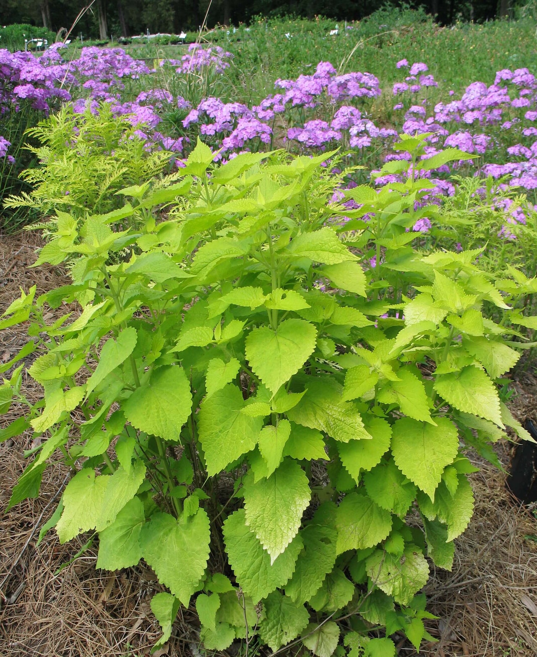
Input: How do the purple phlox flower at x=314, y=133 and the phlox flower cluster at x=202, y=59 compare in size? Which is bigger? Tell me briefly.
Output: The phlox flower cluster, I'd say.
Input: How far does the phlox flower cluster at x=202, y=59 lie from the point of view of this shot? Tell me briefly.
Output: About 229 centimeters.
